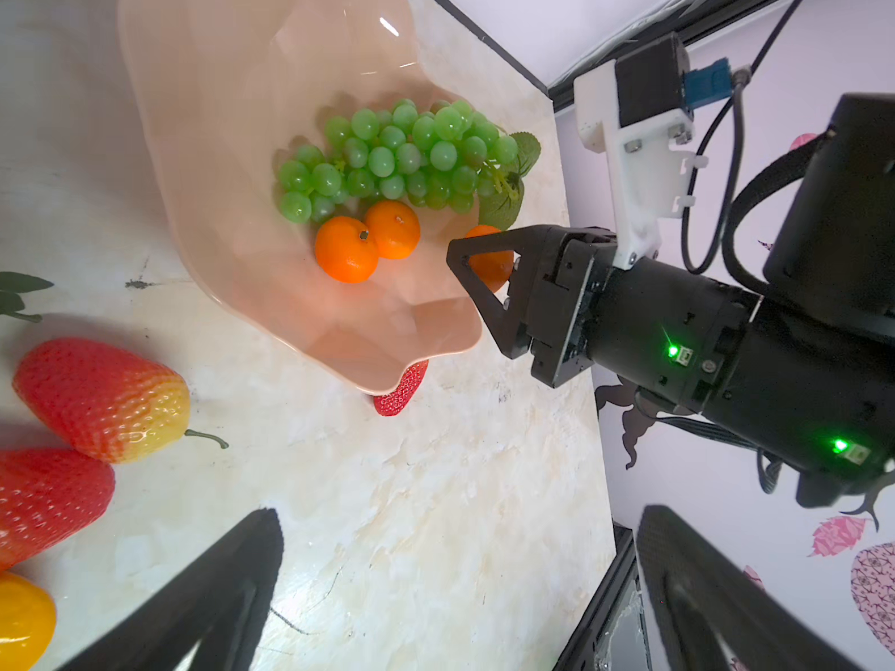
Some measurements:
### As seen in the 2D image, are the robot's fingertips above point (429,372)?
No

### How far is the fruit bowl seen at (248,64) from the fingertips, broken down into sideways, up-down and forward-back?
Left: 11.6 cm; up: 11.0 cm; forward: 19.0 cm

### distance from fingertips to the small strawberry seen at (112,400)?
14.8 cm

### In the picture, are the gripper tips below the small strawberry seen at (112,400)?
Yes

